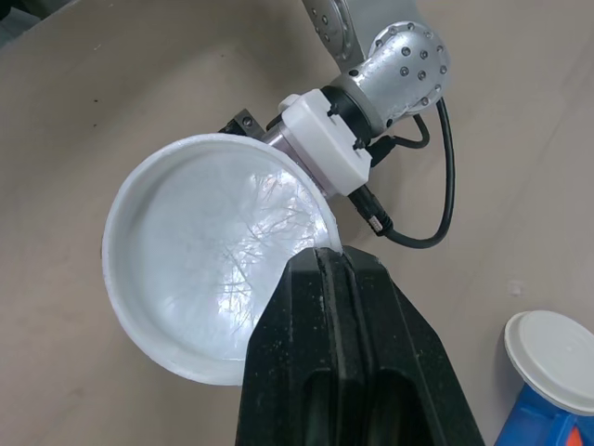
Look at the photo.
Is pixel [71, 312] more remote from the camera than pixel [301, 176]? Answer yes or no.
Yes.
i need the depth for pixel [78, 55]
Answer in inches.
8.8
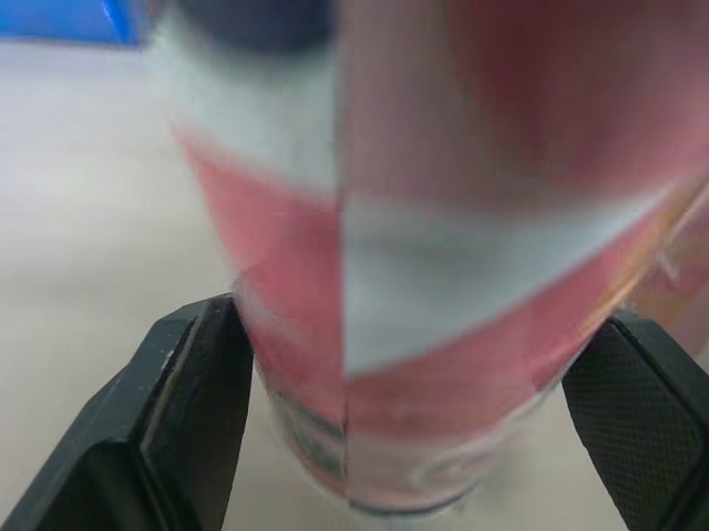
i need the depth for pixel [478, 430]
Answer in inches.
2.7
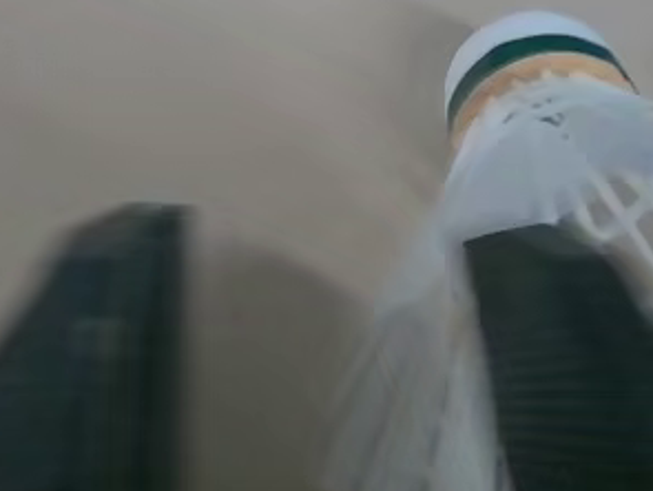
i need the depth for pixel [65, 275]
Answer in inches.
2.9
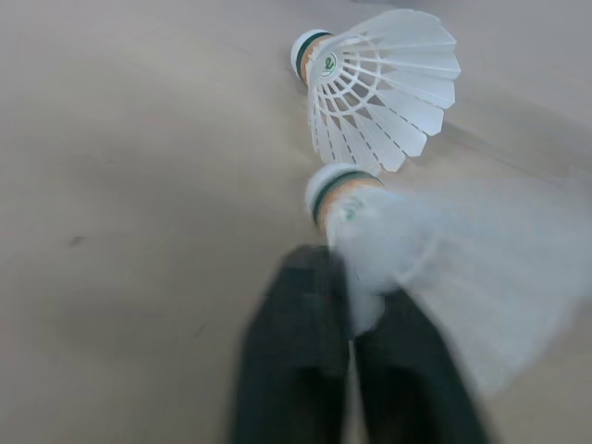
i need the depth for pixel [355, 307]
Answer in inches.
2.7
